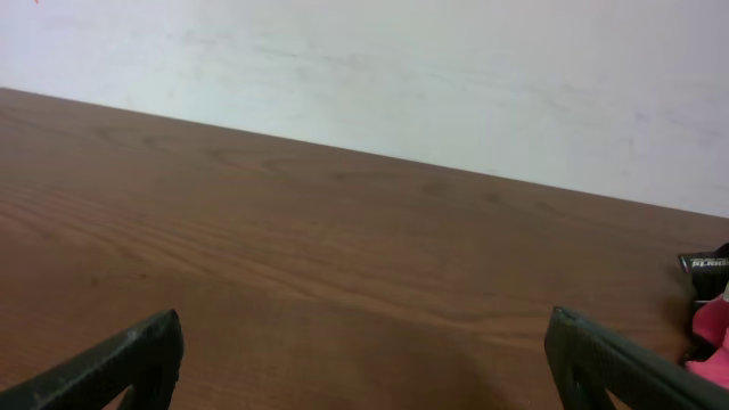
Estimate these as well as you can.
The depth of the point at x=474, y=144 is 592 millimetres.
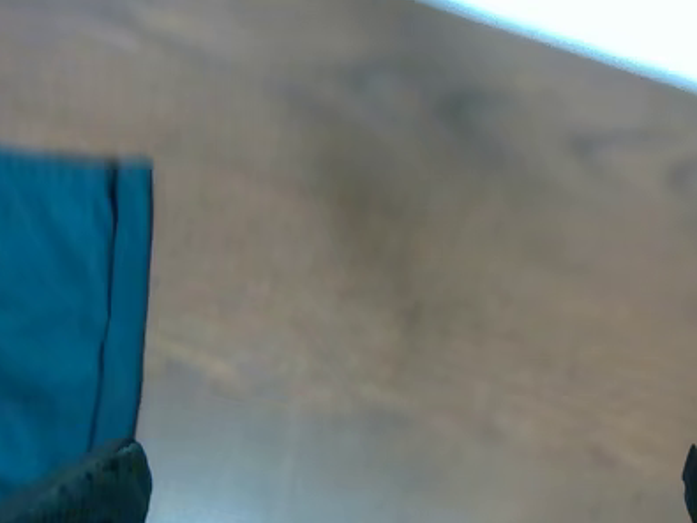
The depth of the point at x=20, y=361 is 382 millimetres.
